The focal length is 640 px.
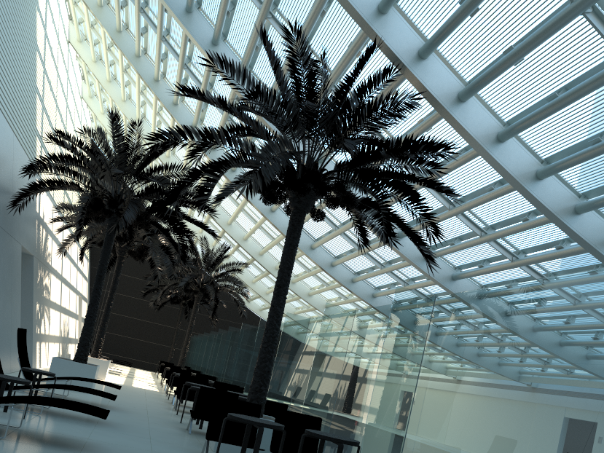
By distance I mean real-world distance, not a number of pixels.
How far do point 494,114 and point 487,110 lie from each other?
249 mm

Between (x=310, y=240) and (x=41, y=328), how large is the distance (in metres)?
9.46

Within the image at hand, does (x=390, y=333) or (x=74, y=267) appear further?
(x=74, y=267)

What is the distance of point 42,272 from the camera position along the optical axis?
20203 millimetres

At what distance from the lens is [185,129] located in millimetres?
10470

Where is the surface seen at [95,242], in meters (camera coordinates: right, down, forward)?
(-6.13, 0.50, 19.05)

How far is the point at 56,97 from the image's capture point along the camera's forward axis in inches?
953

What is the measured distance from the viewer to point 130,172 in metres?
14.7

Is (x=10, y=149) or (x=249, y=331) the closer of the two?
(x=10, y=149)

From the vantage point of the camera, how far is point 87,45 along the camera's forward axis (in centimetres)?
2840

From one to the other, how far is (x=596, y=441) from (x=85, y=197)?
12.5 m

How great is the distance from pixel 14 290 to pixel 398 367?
11784 millimetres

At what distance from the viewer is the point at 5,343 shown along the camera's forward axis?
1445 cm

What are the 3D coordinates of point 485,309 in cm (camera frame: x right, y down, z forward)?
(181, 81, 623)

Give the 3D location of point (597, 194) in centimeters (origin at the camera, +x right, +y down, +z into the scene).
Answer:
(515, -53, 1139)

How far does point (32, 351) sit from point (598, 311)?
17.0 meters

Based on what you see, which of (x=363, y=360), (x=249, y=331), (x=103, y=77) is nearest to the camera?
(x=363, y=360)

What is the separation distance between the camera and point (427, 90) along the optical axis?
32.9 feet

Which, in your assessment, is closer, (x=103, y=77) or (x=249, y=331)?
(x=249, y=331)

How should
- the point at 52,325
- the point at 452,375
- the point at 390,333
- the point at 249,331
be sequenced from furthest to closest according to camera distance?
the point at 52,325 > the point at 249,331 > the point at 390,333 > the point at 452,375

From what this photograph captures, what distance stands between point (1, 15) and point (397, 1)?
9.00 m

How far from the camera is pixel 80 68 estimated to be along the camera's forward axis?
110 feet

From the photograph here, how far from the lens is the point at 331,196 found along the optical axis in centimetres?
1050
